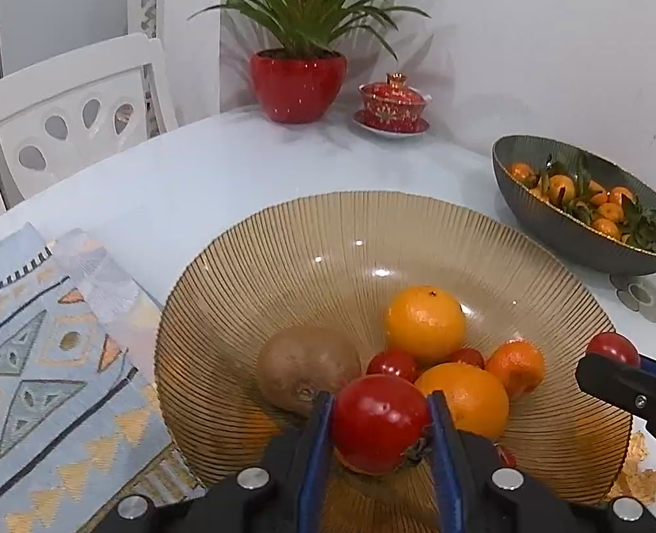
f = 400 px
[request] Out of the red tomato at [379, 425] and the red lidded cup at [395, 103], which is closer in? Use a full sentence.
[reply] Between the red tomato at [379, 425] and the red lidded cup at [395, 103], the one that comes first in depth is the red tomato.
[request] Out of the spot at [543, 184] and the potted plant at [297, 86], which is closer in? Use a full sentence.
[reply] Between the spot at [543, 184] and the potted plant at [297, 86], the one that comes first in depth is the spot at [543, 184].
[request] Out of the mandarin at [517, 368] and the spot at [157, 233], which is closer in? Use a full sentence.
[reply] Between the mandarin at [517, 368] and the spot at [157, 233], the one that comes first in depth is the mandarin at [517, 368].
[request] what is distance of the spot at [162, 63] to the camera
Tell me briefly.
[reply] The spot at [162, 63] is at a depth of 62.0 centimetres.
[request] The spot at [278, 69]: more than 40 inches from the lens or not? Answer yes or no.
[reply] No.
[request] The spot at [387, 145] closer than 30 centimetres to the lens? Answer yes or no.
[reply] No.
